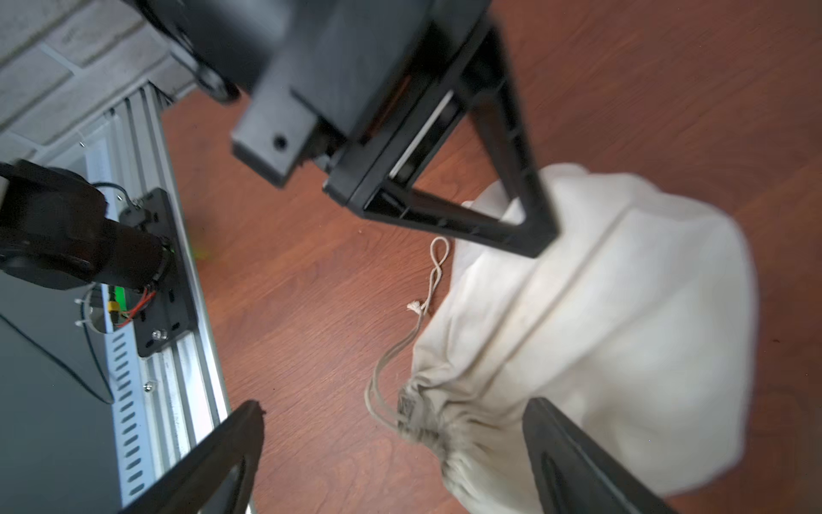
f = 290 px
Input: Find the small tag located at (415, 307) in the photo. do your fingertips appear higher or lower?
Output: lower
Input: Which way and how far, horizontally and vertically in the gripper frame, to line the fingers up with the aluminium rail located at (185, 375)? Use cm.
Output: left 22.6 cm, down 15.8 cm
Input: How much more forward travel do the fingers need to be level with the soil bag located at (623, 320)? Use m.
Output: approximately 0.033 m
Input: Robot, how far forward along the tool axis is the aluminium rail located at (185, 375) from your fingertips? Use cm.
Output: approximately 15.5 cm
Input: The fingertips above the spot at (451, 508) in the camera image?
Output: yes
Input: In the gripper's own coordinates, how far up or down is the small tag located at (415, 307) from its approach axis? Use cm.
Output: down 7.6 cm
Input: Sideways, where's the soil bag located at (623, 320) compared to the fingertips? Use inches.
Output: right 3.7 in
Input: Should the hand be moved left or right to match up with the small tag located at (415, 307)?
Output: right
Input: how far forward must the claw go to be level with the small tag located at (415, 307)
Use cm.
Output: approximately 15.8 cm
